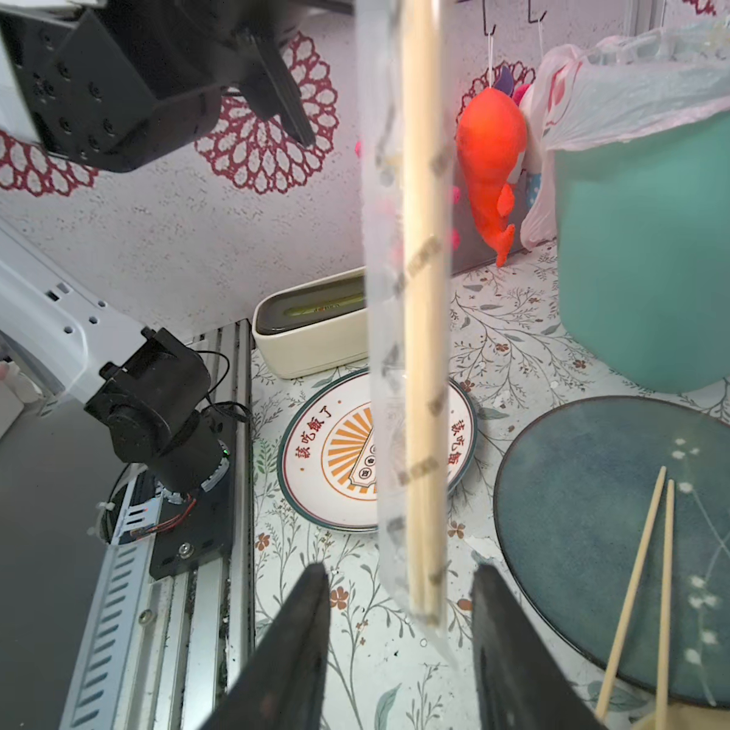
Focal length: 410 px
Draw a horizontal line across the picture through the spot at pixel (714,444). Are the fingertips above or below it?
Below

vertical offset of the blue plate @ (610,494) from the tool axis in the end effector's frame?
14.7 cm down

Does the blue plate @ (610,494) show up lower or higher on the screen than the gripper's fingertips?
Higher

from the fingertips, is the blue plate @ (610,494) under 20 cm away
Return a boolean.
False

